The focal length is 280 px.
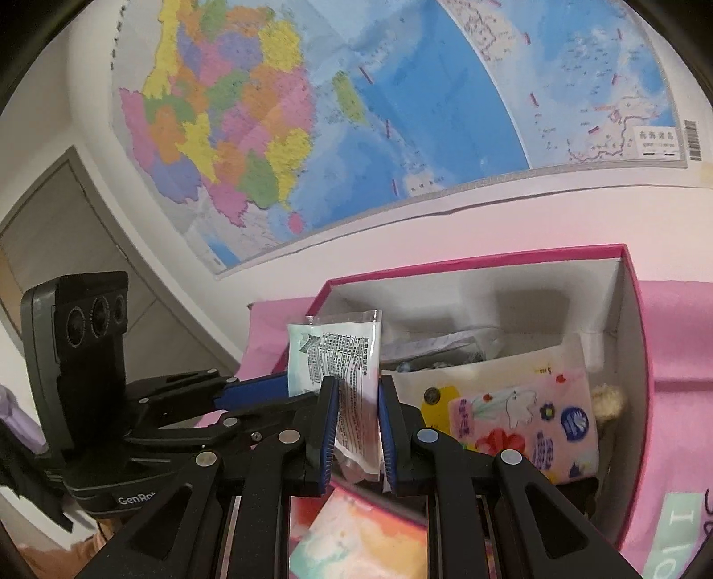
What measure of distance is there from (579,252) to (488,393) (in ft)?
0.361

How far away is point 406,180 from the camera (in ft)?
0.681

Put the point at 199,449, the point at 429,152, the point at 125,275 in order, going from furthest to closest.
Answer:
the point at 429,152
the point at 125,275
the point at 199,449

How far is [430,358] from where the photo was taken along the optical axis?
0.183 metres

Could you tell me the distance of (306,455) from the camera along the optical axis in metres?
0.073

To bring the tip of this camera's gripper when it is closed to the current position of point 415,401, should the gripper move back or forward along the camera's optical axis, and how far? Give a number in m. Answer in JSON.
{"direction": "forward", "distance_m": 0.033}

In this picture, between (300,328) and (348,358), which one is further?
(300,328)

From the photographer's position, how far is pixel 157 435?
0.295 ft

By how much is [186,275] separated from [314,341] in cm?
106.3

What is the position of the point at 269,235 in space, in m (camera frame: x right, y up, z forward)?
(-0.132, 0.116, 0.383)

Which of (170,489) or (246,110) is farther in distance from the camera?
(246,110)

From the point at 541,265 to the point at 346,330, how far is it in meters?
0.138

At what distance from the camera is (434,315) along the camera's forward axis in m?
0.262

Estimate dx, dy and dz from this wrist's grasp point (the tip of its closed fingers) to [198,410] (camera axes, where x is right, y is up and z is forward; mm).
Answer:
(-101, -24, 14)

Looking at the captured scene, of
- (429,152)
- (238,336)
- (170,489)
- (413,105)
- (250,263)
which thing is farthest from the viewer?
(238,336)

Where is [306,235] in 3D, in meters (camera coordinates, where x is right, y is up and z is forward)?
(-0.067, 0.100, 0.339)

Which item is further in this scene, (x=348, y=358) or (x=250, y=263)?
(x=250, y=263)

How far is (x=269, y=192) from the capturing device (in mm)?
308

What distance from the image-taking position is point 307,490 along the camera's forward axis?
0.214 ft

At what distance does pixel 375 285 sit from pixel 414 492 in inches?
8.43

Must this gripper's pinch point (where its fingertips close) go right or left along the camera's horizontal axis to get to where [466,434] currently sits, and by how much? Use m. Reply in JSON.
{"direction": "right", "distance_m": 0.050}

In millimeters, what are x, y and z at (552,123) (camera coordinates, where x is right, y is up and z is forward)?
(121, 119, 108)

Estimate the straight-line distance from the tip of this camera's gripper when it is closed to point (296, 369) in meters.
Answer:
0.038

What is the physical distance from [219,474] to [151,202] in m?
0.874

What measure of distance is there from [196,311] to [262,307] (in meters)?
0.975

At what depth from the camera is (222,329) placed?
1.298 metres

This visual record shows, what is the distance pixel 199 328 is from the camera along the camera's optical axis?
1.307m
